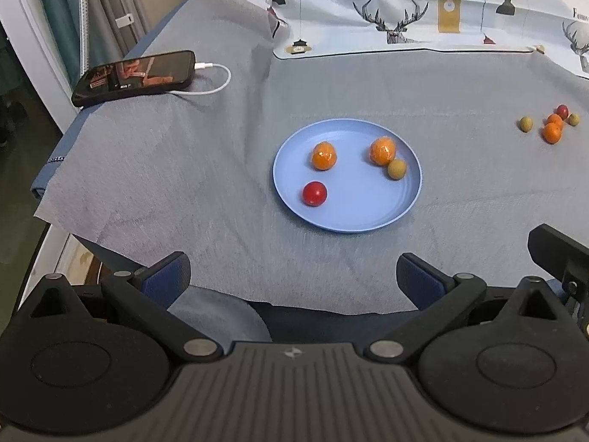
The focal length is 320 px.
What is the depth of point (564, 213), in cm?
35.9
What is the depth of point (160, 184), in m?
0.289
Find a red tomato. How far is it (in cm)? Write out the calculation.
Pixel: (314, 193)
Edges: (301, 194), (327, 194)
Size in pixels = 327 − 301 = 26 px
Physical size ≈ 3.3 cm
Depth = focal length × physical size / size in pixels = 320 × 3.3 / 26 = 40.6 cm
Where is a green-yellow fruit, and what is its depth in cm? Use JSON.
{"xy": [396, 169], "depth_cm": 41.9}
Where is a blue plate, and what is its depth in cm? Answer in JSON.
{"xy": [347, 220], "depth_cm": 39.3}
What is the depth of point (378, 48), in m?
0.664
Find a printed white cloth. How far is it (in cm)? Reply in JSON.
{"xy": [411, 17], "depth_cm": 68.9}
